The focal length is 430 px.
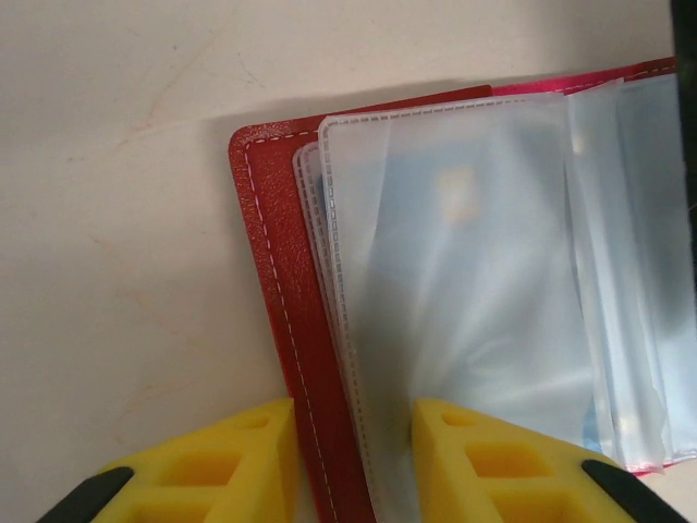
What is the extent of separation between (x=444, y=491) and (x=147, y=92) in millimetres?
92

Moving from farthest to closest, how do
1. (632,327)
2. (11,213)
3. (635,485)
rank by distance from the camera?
(632,327), (11,213), (635,485)

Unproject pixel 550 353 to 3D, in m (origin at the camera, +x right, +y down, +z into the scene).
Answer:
(0.047, 0.022, 0.099)

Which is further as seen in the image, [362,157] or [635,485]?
[362,157]

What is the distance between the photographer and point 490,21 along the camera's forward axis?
0.332 ft

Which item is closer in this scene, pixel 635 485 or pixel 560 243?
pixel 635 485

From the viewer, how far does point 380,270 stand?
90mm

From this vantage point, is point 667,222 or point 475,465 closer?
point 475,465

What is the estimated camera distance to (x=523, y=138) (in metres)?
0.093

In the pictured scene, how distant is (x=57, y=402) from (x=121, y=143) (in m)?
0.054

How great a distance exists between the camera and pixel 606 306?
0.103m

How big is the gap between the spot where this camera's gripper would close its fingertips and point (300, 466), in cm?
1.6

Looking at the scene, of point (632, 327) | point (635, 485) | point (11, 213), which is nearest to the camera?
point (635, 485)

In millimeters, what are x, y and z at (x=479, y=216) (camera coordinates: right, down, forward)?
(28, -10, 92)

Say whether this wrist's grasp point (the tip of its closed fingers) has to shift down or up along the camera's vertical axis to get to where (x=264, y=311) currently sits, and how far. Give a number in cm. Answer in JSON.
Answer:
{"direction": "up", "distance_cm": 2.4}

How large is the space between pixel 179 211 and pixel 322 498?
0.231 feet

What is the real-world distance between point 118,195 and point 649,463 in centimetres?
14.2

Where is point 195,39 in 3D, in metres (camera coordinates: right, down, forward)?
(-0.032, -0.046, 0.088)

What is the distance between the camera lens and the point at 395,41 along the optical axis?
0.097m

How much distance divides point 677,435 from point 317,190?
0.367 ft

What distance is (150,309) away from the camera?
0.292ft

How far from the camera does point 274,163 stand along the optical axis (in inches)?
3.47

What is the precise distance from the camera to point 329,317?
0.092 metres

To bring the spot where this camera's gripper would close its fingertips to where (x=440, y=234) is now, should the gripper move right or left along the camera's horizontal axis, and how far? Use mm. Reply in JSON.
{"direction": "right", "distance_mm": 18}

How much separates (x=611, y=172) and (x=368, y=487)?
93 mm

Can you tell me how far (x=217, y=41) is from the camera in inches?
3.51

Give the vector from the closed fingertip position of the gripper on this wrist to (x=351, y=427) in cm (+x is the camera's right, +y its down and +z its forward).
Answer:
(-0.1, 0.2, 0.2)
